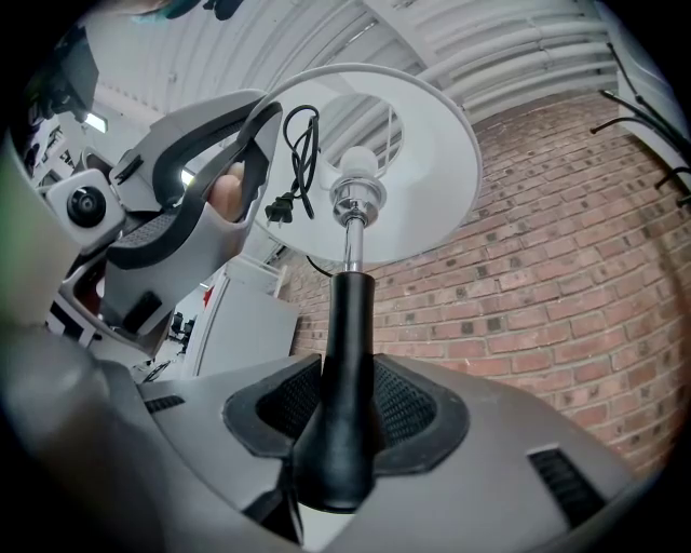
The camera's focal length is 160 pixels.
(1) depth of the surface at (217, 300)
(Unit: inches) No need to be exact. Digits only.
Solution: 29
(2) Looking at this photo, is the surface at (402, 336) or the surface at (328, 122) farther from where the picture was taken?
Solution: surface at (328, 122)
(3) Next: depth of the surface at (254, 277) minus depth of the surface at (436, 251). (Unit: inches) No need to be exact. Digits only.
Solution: 39
